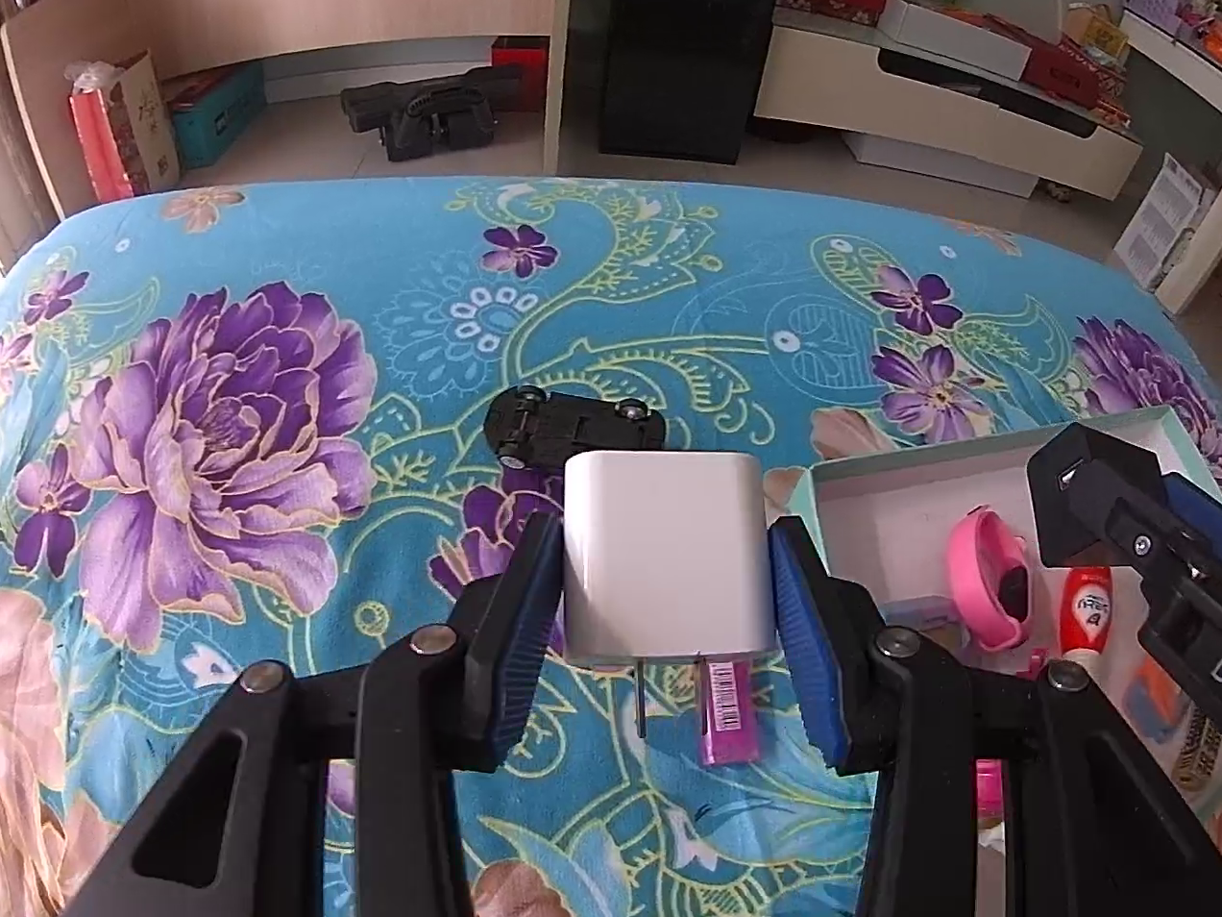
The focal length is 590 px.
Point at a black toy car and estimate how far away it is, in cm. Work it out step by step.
Position in the image: (571, 428)
Edges: (483, 425), (664, 447)
Apparent size = sqrt((664 - 483)**2 + (447 - 425)**2) = 182 px
Real size ~ 7.5 cm
Depth = focal length * real size / apparent size = 590 * 7.5 / 182 = 24.3 cm
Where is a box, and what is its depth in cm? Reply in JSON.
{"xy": [984, 458], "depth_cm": 25.9}
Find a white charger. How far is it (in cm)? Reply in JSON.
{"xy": [662, 555], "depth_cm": 10.7}
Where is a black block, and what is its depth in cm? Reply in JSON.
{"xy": [1056, 518], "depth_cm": 15.2}
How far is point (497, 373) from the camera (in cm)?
27.1
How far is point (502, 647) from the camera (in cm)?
7.3
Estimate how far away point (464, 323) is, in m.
0.286
